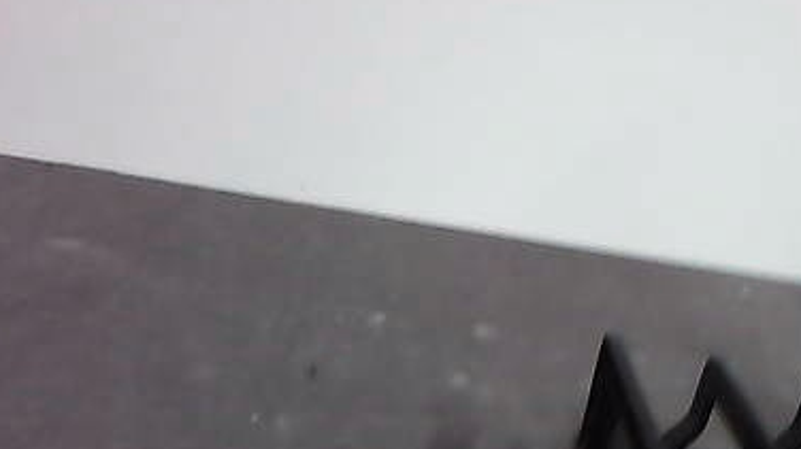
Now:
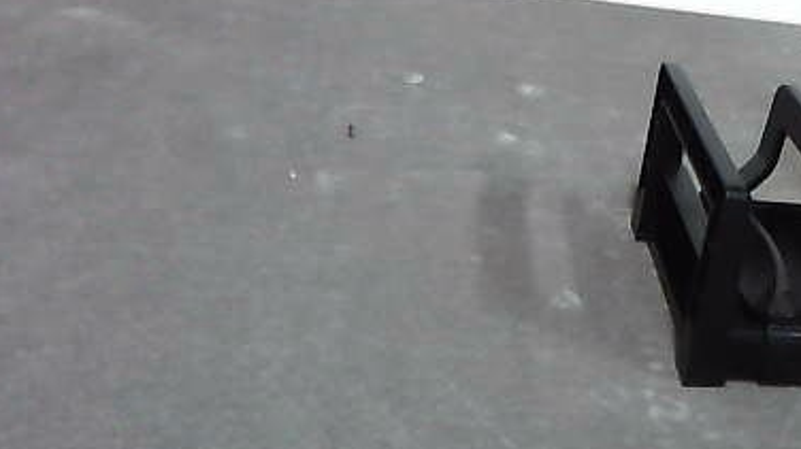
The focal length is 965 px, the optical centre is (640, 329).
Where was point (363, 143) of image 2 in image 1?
[323, 385]
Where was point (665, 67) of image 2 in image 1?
[607, 338]
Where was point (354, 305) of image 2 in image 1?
out of view
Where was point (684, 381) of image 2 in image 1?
out of view
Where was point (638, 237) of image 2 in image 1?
out of view
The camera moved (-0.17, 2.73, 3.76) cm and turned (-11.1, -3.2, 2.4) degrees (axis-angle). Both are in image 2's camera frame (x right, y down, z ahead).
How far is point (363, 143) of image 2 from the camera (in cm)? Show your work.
Same point in image 1: (323, 385)
Lens distortion: small
Corrected for the turn = (323, 385) rotated by (11.1, 3.2, -2.4) degrees = (379, 210)
Parallax in y = 210 − 143 = 67 px
Pixels from centre = 210 − 329 = -119 px
Depth = (focal length × move down − pixels from centre × move ahead) ÷ parallax = (965 × 2.73 − (-119) × 3.76) ÷ 67 = (2634.45 − (-447.44)) ÷ 67 = 3081.89 ÷ 67 = 46.0 cm
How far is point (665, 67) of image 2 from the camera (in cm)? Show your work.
Same point in image 1: (607, 338)
Lens distortion: small
Corrected for the turn = (607, 338) rotated by (11.1, 3.2, -2.4) degrees = (657, 149)
Parallax in y = 149 − 67 = 82 px
Pixels from centre = 149 − 329 = -180 px
Depth = (focal length × move down − pixels from centre × move ahead) ÷ parallax = (965 × 2.73 − (-180) × 3.76) ÷ 82 = (2634.45 − (-676.8)) ÷ 82 = 3311.25 ÷ 82 = 40.4 cm
